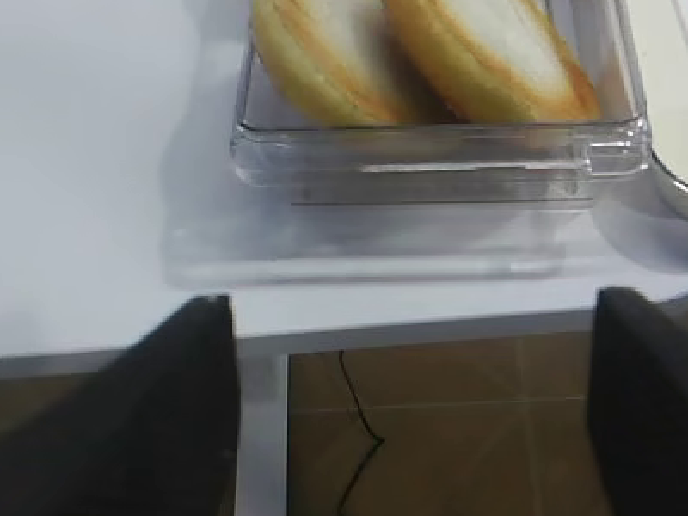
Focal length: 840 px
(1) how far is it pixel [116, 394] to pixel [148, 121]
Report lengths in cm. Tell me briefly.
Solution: Around 26.1cm.
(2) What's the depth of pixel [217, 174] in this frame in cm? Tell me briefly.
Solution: 32.1cm.
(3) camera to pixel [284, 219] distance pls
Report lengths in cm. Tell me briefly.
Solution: 30.8cm, roughly.
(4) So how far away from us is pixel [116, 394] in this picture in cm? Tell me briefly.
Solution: It's roughly 9.1cm from the lens.
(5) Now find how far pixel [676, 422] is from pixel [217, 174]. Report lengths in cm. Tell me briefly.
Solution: 25.2cm
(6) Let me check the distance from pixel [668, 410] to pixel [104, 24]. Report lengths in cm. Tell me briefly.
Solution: That's roughly 33.0cm.
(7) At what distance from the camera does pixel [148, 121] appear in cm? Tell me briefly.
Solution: About 33.7cm from the camera.
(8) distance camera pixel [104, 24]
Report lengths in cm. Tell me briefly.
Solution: Close to 36.6cm.
